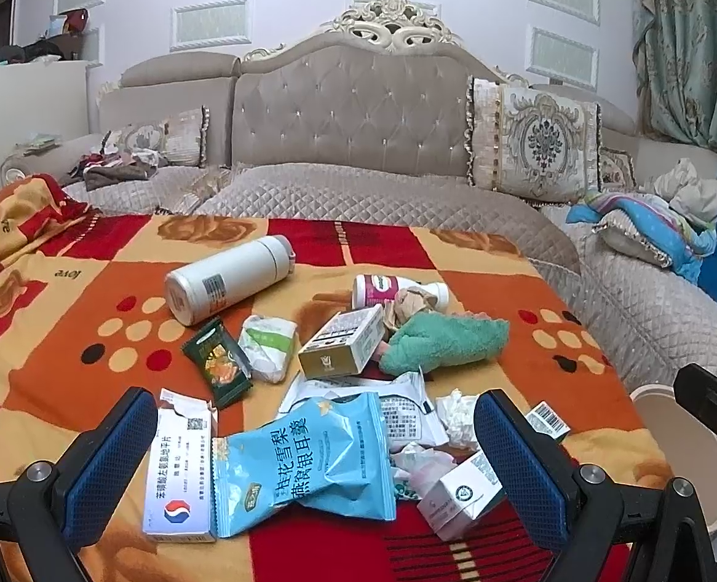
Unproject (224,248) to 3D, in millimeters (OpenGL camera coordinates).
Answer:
(-211, 68, -570)

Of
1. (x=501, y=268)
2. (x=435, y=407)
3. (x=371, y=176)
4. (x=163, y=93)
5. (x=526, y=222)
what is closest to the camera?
(x=435, y=407)

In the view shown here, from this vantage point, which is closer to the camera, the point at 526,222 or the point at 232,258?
the point at 232,258

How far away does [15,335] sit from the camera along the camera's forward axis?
319mm

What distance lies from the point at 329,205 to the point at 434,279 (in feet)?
2.461

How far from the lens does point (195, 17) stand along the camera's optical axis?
1.522m

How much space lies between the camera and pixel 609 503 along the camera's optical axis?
59mm

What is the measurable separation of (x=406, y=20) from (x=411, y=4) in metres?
0.098

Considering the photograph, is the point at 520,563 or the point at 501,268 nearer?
the point at 520,563

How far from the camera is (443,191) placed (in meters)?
1.378

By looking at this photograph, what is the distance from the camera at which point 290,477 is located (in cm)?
21.4

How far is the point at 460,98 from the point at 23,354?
174.1 centimetres

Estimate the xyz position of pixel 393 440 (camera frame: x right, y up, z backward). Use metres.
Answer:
(0.028, -0.112, -0.267)

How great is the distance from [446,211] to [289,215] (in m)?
0.518

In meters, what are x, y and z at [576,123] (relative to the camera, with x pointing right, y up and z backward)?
(1.019, 0.749, -1.404)

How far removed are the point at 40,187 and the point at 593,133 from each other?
206.7 cm

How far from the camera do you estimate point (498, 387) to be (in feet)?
1.147

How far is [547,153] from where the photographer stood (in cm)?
144.8

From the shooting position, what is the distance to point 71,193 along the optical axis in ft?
3.872

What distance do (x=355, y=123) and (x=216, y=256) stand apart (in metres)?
1.361

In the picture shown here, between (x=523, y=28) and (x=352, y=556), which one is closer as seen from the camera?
(x=352, y=556)

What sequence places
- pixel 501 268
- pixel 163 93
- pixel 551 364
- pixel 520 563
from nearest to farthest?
pixel 520 563 < pixel 551 364 < pixel 501 268 < pixel 163 93

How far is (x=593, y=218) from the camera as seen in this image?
1.284 m
